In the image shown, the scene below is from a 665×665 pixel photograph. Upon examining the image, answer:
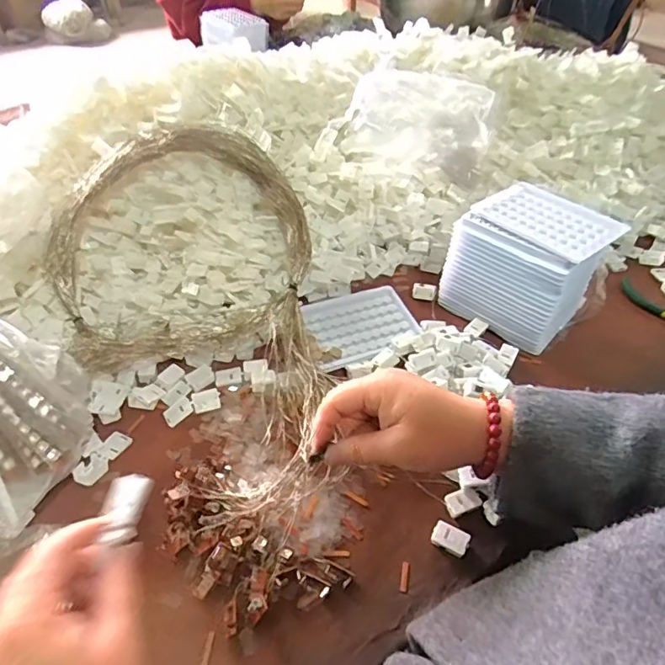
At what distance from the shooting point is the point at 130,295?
0.563m

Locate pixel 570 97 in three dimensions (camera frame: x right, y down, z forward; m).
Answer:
(0.401, -0.396, 0.877)

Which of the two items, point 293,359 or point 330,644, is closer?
point 330,644

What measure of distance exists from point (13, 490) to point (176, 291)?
0.269 meters

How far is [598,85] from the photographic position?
900mm

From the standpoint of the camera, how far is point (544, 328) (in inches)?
21.31

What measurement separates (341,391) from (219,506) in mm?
153

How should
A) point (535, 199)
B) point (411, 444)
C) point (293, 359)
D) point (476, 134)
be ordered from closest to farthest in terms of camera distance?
point (411, 444) → point (293, 359) → point (535, 199) → point (476, 134)

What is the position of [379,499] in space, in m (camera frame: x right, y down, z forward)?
(0.040, 0.142, 0.444)

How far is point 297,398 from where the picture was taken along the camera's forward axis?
483 millimetres

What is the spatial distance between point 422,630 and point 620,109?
928 millimetres

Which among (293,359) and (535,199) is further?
(535,199)

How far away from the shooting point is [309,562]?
0.405 meters

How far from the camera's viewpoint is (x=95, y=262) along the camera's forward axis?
1.974ft

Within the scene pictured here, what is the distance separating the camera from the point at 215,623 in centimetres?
37.4

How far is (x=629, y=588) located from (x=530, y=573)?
6.6 cm

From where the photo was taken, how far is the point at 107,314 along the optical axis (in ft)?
1.845

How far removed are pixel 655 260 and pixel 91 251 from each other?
719 millimetres

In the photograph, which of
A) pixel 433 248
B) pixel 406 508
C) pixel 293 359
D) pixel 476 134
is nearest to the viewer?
pixel 406 508

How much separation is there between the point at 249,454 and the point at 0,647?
9.87 inches

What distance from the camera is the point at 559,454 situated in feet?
1.070

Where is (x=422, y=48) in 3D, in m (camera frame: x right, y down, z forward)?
(0.164, -0.514, 0.942)

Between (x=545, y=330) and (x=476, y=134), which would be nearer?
(x=545, y=330)
